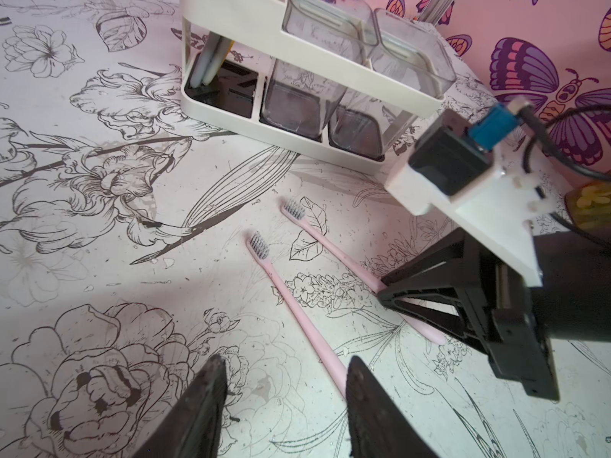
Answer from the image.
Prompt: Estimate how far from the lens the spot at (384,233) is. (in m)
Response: 0.272 m.

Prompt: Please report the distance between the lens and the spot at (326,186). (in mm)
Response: 269 mm.

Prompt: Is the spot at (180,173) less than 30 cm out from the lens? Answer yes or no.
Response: Yes.

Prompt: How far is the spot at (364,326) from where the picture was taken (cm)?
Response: 21.8 cm.

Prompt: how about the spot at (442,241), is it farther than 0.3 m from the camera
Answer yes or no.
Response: No.

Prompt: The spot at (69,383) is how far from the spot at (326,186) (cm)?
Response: 23.5 cm.

